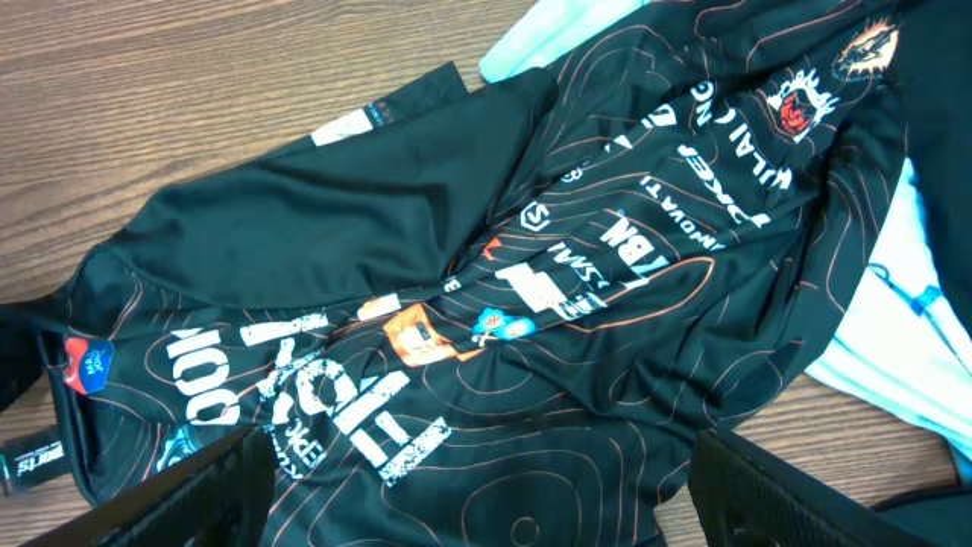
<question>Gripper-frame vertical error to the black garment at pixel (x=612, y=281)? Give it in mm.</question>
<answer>50 down</answer>
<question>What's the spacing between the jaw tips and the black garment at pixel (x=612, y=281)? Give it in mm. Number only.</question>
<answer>201</answer>
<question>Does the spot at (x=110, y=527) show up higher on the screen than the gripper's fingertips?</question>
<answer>no</answer>
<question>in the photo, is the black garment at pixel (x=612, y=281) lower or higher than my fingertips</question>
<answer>higher</answer>
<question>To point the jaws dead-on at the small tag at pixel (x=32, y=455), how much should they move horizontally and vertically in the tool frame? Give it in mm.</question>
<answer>275 left, 154 down</answer>
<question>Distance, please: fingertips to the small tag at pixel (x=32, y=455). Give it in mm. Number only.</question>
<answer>349</answer>
